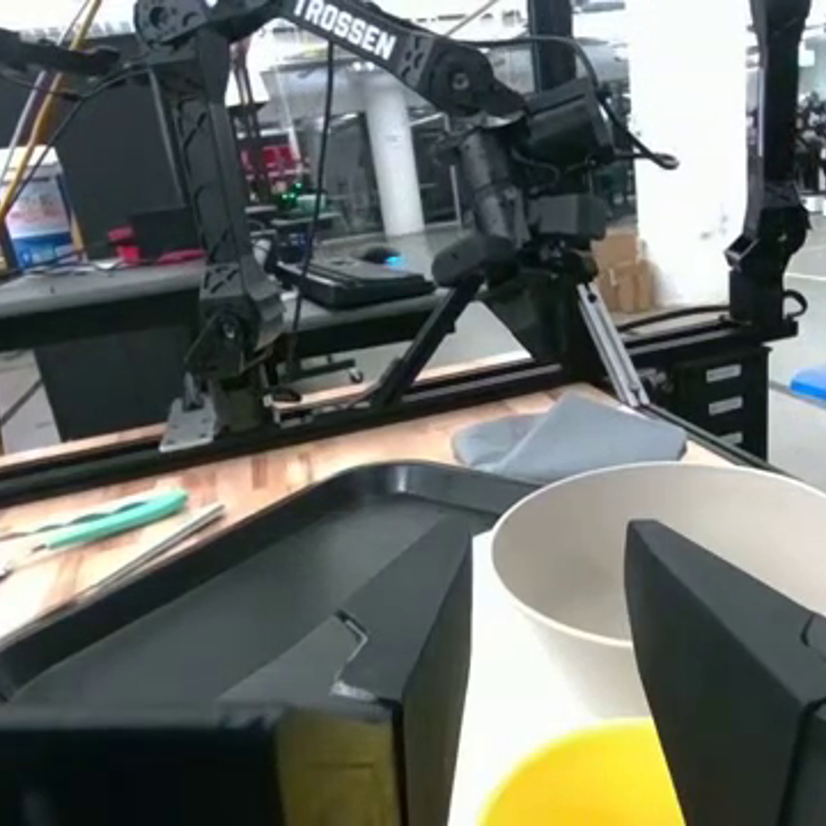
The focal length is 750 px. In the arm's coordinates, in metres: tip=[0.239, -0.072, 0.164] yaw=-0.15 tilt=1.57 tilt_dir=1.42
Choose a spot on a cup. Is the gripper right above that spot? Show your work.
Cup: at (590, 781)
Going straight down, the gripper lands: below the picture
Gap right in the picture ≈ 0.007 m
Gap up in the picture ≈ 0.064 m
Picture right, in the arm's axes = (cos(yaw), sin(yaw)) = (cos(-0.15), sin(-0.15)) = (0.989, -0.149)
Picture up, in the arm's axes = (-sin(yaw), cos(yaw)) = (0.149, 0.989)
Move = gap right · picture right + gap up · picture up = 0.007 · (0.989, -0.149) + 0.064 · (0.149, 0.989) = (0.016, 0.062) m
Goal = tip + move = (0.239, -0.072) + (0.016, 0.062) = (0.255, -0.010) m
Length of the move = √(0.016² + 0.062²) = 0.064 m
Lined up (within 0.02 m)? 0.064 ≥ 0.02, so no
